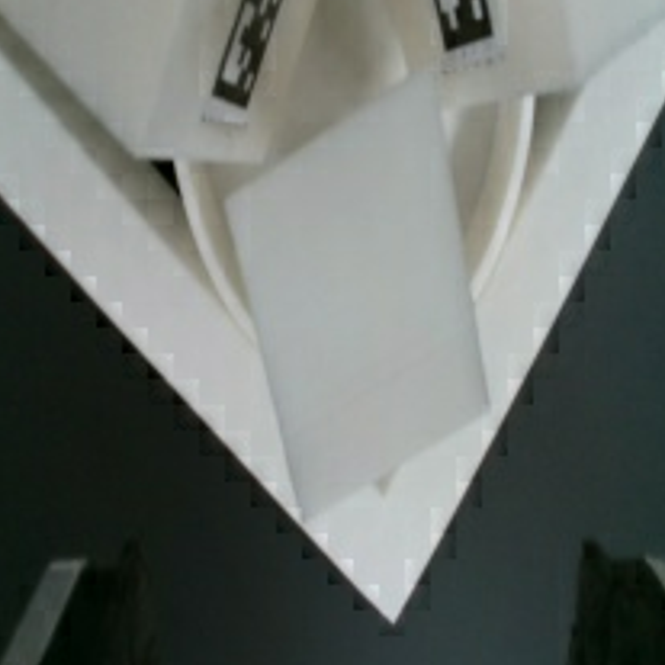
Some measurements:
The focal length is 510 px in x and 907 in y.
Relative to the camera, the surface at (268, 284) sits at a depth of 8.4cm.
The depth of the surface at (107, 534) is 19.4cm.
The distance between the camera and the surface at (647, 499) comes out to 19.7cm.
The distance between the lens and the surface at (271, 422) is 15.4cm.
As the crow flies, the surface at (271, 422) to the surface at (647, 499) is 14.8cm.
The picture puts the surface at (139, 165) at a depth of 15.8cm.
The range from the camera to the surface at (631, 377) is 18.8cm.
